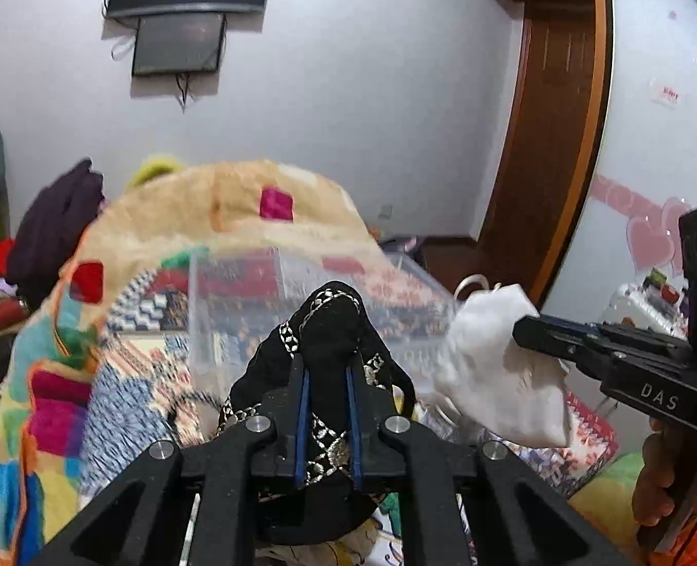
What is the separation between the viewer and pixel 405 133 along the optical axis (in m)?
1.681

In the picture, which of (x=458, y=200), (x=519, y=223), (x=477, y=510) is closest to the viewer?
(x=477, y=510)

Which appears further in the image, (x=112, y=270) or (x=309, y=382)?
(x=112, y=270)

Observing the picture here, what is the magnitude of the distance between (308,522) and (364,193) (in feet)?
5.964

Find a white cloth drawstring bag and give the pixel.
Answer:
(494, 362)

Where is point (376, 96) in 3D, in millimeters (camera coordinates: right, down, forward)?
(163, -996, 1487)

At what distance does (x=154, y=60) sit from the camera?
2.917 feet

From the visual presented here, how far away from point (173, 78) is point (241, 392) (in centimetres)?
149.9

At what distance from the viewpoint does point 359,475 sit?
6.3cm

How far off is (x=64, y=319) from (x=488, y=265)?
7.721 feet

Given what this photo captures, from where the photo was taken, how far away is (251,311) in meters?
0.361

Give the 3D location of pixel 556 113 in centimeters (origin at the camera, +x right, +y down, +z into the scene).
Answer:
(134.9, -107.0, 148.3)

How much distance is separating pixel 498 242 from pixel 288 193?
1858mm

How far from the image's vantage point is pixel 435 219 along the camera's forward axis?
2142mm

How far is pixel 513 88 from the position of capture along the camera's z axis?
1.729 m

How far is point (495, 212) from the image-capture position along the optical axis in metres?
2.117

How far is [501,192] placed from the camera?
204.8 centimetres

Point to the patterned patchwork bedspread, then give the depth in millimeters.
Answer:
(133, 373), 228 millimeters

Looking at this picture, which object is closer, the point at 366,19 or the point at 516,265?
the point at 366,19

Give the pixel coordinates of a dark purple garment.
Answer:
[56,219]
